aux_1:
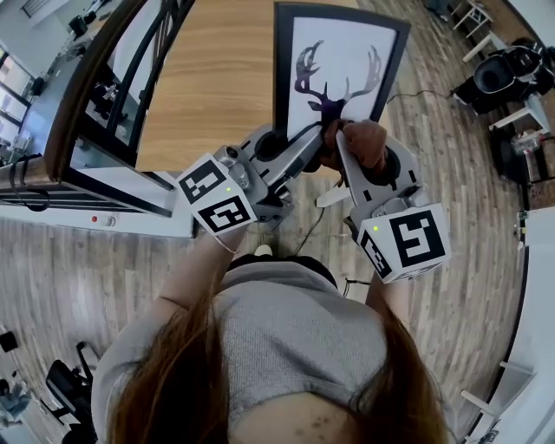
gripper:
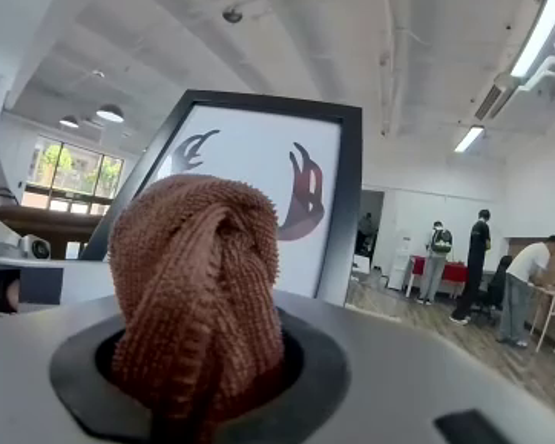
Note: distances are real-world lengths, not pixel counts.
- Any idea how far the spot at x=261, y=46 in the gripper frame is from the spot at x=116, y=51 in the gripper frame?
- 2.99 m
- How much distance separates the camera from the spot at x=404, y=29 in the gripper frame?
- 2.22 m
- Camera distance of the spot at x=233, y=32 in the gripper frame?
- 2.93 m
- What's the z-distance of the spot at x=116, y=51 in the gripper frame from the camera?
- 3.04 m
